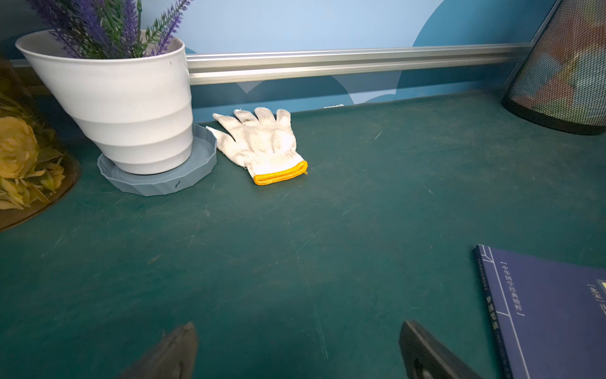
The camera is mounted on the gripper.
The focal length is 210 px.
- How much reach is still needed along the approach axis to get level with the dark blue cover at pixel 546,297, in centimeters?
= 5.9
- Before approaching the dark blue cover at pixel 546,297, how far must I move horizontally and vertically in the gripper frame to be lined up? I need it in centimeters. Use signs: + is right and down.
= 20.8, 6.6
